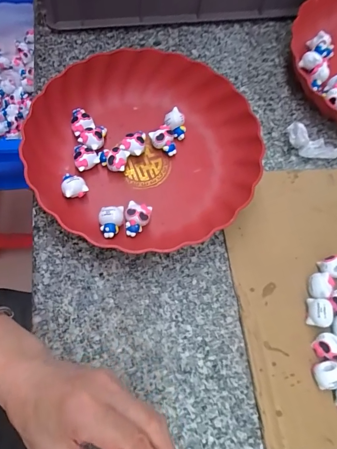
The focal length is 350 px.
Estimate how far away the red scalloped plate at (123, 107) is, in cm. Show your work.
Opposite edges: (18, 150), (264, 150)
Actual size ≈ 27.0 cm
Size in the image = 264 − 18 = 246 px
Depth = focal length × actual size / size in the image = 350 × 27.0 / 246 = 38.4 cm
